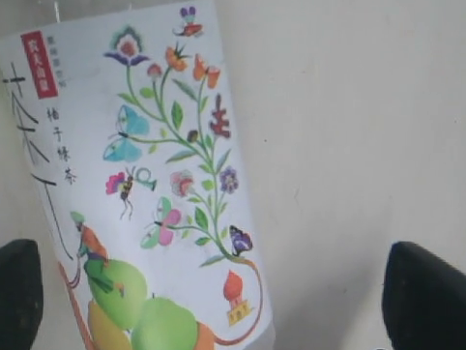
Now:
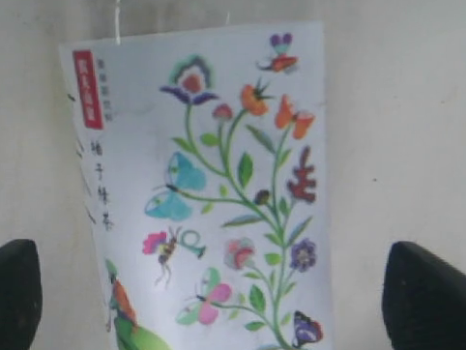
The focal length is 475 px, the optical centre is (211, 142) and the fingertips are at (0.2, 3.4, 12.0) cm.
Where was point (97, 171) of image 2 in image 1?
[55, 134]
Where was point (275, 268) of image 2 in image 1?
[210, 192]
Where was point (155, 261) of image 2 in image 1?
[117, 198]
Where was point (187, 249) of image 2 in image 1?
[142, 184]
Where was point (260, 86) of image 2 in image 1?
[178, 48]
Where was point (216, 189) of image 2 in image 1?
[157, 132]
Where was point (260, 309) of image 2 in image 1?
[204, 227]
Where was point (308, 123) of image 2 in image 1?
[217, 75]
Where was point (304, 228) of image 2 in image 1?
[226, 158]
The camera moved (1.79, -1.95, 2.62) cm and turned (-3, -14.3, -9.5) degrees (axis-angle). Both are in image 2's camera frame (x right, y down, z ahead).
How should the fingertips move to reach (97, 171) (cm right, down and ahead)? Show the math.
Match in image 1: (55, 134)
Lens distortion: small
Corrected for the turn = (55, 134) rotated by (3, 14.3, 9.5) degrees = (183, 95)
Disparity in x = 183 − 97 = 86 px
Pixels from centre = 183 − 211 = -28 px
Depth = (focal length × move right − pixels from centre × move ahead) / disparity = (475 × 1.79 − (-28) × 2.62) / 86 = (850.25 − (-73.36)) / 86 = 923.61 / 86 = 10.7 cm
Right of the camera = (x − centre x) × depth / focal length = (97 − 211) × 10.7 / 475 = -2.6 cm
Down from the camera = (y − centre y) × depth / focal length = (171 − 142) × 10.7 / 475 = 0.7 cm
From the fingertips = (right, down, depth) − fingertips = (-2.6, 0.7, 10.7) − (0.2, 3.4, 12.0) = (-2.8, -2.7, -1.3) cm
Between the fingers? no
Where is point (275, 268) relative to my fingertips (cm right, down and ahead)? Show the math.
Match in image 1: (210, 192)
Lens distortion: small
Corrected for the turn = (210, 192) rotated by (3, 14.3, 9.5) degrees = (324, 177)
Disparity in y = 177 − 268 = -91 px
Pixels from centre = 177 − 142 = 35 px
Depth = (focal length × move down − pixels from centre × move ahead) / disparity = (475 × (-1.95) − 35 × 2.62) / (-91) = (-926.25 − 91.7) / (-91) = -1017.95 / (-91) = 11.2 cm
Right of the camera = (x − centre x) × depth / focal length = (275 − 211) × 11.2 / 475 = 1.5 cm
Down from the camera = (y − centre y) × depth / focal length = (268 − 142) × 11.2 / 475 = 3.0 cm
From the fingertips = (right, down, depth) − fingertips = (1.5, 3.0, 11.2) − (0.2, 3.4, 12.0) = (1.3, -0.4, -0.8) cm
Between the fingers? yes
